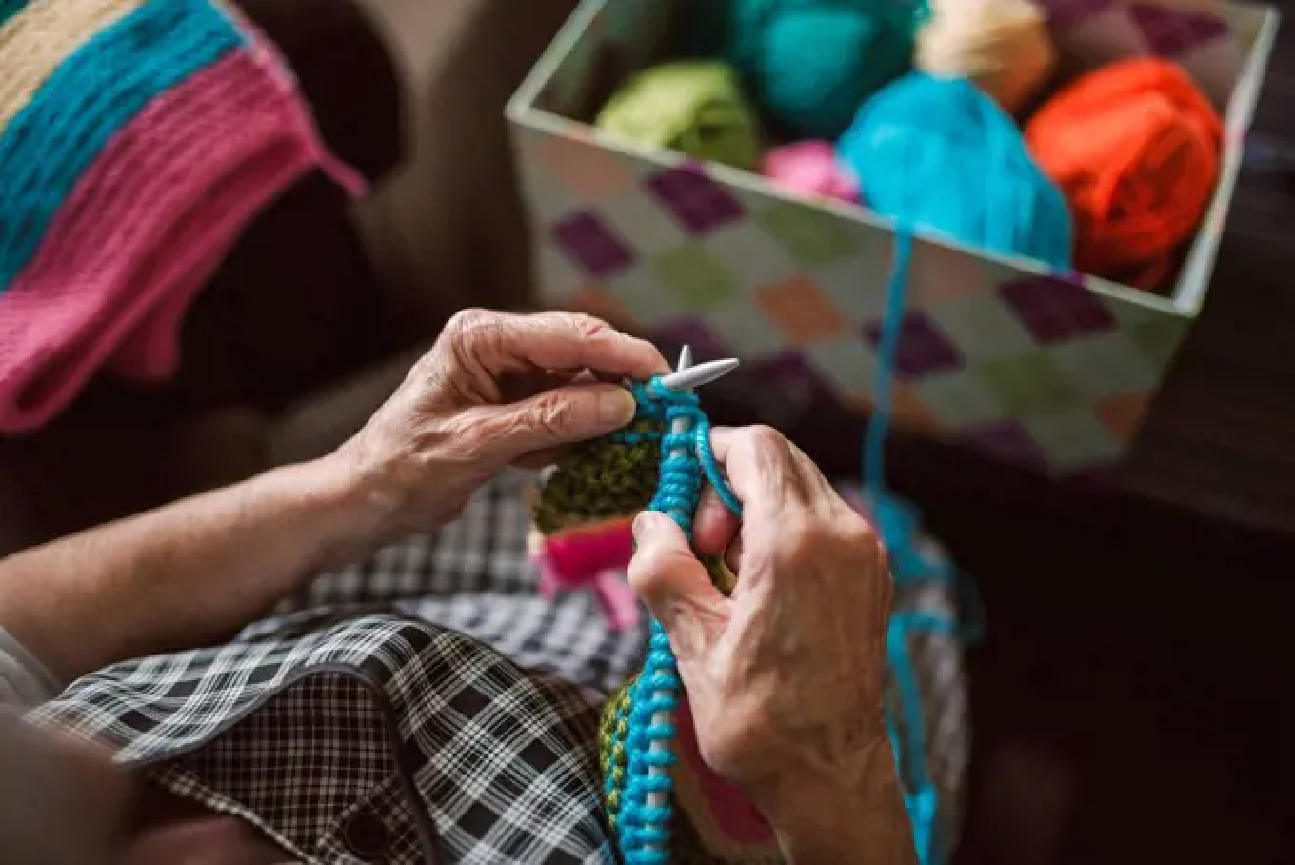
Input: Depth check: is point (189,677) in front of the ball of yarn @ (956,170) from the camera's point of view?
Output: yes
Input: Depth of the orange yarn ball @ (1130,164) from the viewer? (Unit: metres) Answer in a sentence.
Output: In this image, the depth of the orange yarn ball @ (1130,164) is roughly 0.78 m.
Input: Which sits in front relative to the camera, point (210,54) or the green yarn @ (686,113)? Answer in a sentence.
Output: Comparing point (210,54) and the green yarn @ (686,113), the smaller distance from the camera belongs to point (210,54).
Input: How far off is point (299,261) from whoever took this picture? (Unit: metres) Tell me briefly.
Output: Point (299,261) lies at roughly 0.77 m from the camera.
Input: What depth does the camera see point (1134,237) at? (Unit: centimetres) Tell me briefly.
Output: The camera is separated from point (1134,237) by 78 cm.
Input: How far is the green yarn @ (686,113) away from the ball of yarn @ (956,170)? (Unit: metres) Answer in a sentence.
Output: The vector from the green yarn @ (686,113) to the ball of yarn @ (956,170) has a length of 0.12 m.
